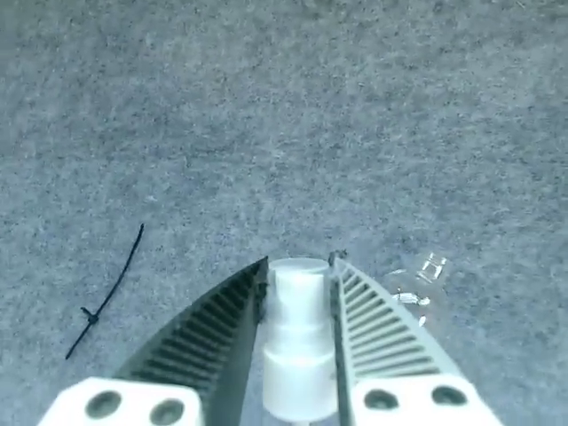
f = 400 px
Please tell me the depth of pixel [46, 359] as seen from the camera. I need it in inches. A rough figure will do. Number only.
11
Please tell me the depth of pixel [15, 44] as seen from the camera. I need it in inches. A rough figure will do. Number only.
12
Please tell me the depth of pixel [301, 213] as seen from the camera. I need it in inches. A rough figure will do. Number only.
10
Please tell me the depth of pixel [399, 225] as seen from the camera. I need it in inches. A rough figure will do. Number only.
9
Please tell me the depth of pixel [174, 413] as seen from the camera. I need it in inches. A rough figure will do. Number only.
3
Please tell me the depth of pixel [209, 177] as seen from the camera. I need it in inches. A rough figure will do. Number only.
10
